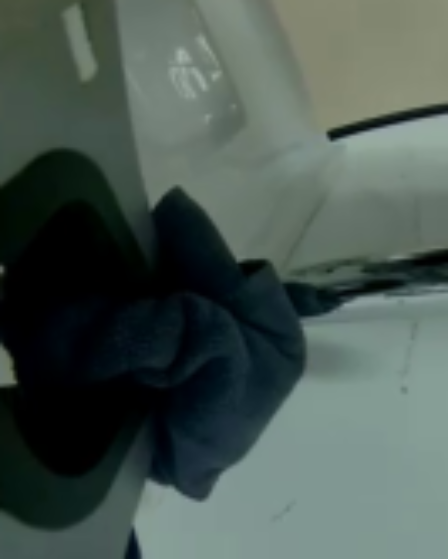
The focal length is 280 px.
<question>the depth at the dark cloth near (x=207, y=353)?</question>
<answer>roughly 86 mm</answer>
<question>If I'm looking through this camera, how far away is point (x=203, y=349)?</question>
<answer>roughly 85 mm</answer>
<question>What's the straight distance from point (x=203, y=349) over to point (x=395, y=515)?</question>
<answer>roughly 110 mm</answer>
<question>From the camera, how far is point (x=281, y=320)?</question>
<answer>roughly 101 mm</answer>
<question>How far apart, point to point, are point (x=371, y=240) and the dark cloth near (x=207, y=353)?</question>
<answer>roughly 254 mm</answer>
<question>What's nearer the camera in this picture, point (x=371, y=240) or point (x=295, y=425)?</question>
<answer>point (x=295, y=425)</answer>
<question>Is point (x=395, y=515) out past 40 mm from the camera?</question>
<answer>yes</answer>
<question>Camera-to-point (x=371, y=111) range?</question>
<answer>roughly 661 mm</answer>
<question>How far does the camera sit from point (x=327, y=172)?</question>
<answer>roughly 457 mm</answer>
